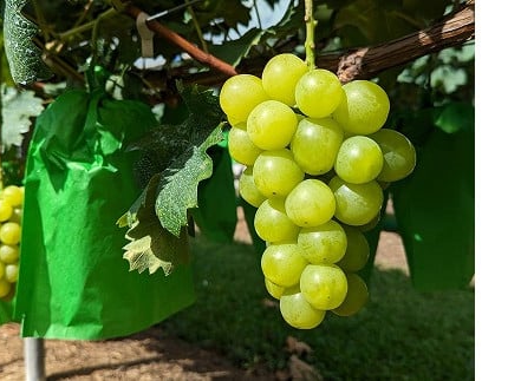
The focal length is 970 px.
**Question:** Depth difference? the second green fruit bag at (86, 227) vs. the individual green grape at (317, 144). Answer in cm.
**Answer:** 20.0 centimetres

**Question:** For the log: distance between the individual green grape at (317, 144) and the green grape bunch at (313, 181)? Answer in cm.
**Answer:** 2.6 centimetres

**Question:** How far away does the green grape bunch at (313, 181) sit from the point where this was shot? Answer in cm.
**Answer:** 65.9 centimetres

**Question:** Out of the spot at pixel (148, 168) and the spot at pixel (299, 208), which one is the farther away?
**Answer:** the spot at pixel (148, 168)

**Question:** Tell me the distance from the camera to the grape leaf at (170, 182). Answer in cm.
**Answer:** 73.4 centimetres

